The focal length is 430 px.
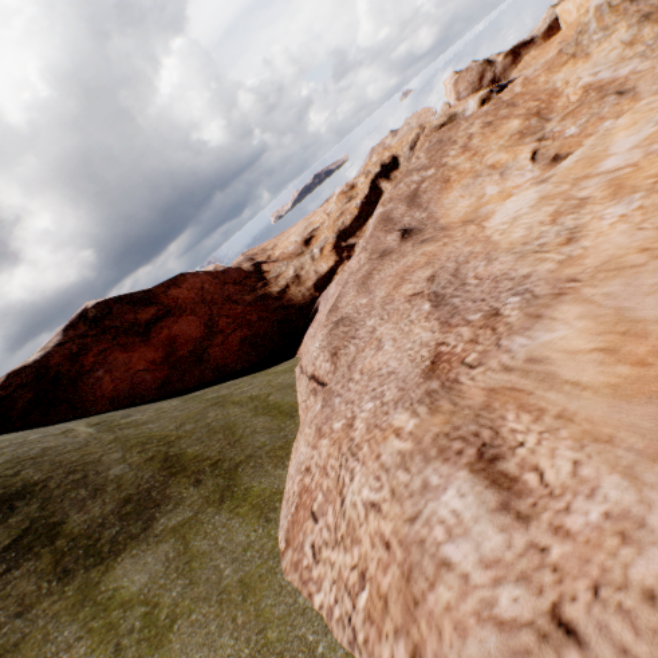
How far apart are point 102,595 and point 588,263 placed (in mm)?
11266

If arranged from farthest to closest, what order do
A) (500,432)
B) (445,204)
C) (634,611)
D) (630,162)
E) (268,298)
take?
1. (268,298)
2. (445,204)
3. (630,162)
4. (500,432)
5. (634,611)

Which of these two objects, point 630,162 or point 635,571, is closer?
point 635,571

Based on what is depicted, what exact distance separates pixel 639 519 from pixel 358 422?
4770 millimetres

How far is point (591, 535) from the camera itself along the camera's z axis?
147 inches

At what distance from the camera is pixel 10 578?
9305 millimetres

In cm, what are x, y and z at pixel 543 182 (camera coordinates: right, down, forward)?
(614, -415, 1223)

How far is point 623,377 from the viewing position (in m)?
5.25

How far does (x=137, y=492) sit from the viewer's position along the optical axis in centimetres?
1103

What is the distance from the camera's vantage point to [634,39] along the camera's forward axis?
2095cm

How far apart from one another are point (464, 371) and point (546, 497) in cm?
282

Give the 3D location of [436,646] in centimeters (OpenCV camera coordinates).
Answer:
(104, 306, 400)

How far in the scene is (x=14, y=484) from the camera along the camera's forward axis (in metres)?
12.1

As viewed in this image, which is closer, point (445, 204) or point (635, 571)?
point (635, 571)

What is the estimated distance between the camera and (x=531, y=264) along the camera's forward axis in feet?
29.7

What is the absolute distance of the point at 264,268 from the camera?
131ft

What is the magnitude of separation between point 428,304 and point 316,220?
38.2m

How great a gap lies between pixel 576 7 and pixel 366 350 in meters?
58.3

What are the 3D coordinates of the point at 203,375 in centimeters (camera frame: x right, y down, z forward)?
(-745, 282, 2562)

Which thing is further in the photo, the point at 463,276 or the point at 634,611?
the point at 463,276

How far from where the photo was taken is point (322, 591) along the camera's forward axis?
6.17 m

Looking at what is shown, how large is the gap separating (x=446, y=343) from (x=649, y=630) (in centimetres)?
555

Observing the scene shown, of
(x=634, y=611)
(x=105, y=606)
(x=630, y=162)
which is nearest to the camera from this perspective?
(x=634, y=611)
